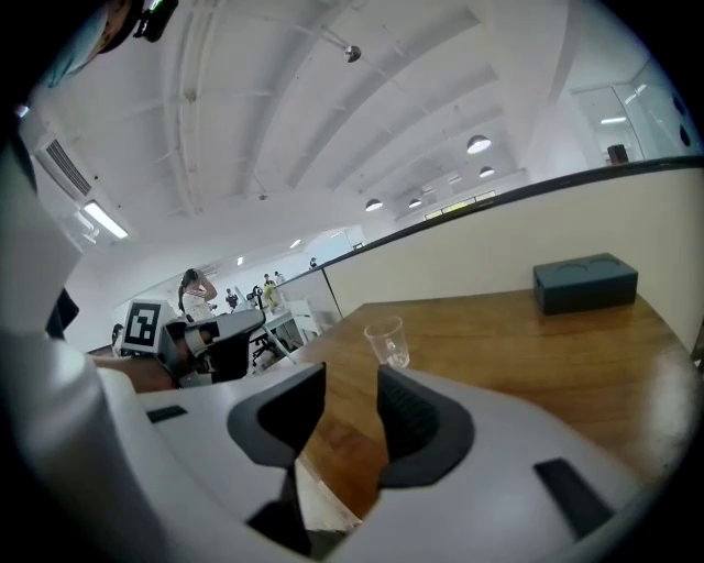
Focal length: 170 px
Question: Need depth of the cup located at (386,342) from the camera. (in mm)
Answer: 299 millimetres

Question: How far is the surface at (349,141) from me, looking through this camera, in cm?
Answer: 326.2 centimetres

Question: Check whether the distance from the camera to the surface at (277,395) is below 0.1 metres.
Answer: yes

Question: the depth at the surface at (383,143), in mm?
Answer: 3533 millimetres

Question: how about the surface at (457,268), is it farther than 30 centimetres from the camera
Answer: yes

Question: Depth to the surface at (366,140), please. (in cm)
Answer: 335.0 centimetres

